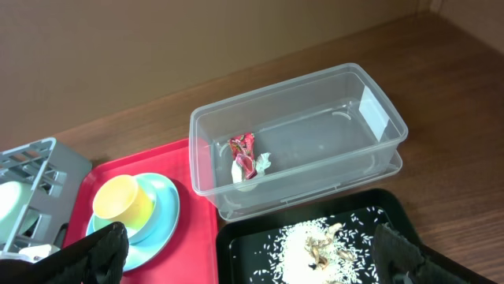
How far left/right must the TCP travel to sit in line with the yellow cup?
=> 20.1 cm left
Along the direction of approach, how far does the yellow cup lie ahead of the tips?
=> 25.0 cm
